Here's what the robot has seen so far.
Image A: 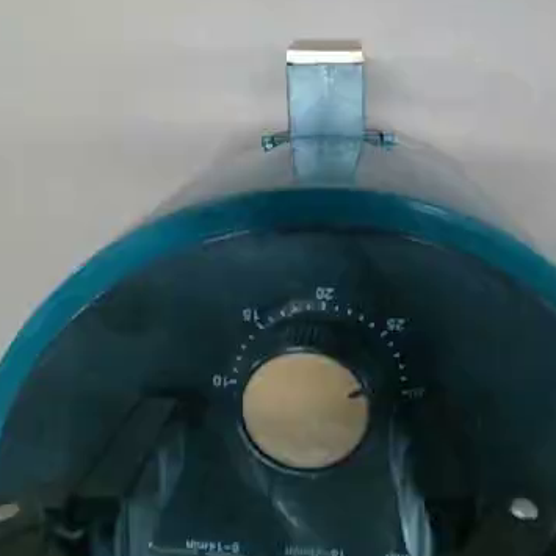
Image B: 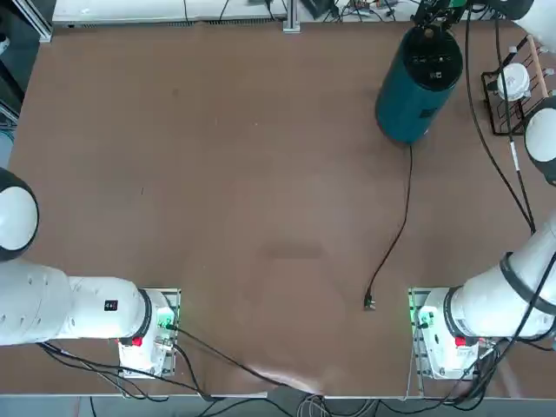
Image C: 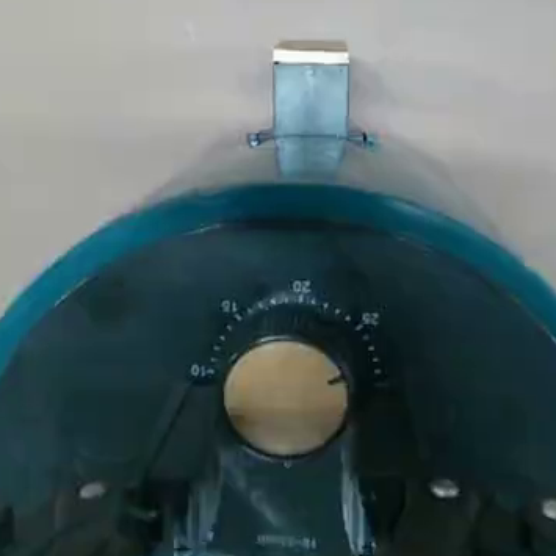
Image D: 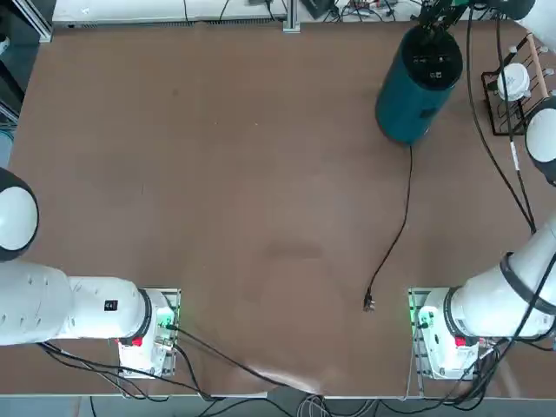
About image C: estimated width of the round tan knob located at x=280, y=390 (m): 0.030
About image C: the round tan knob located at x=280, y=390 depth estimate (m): 0.148
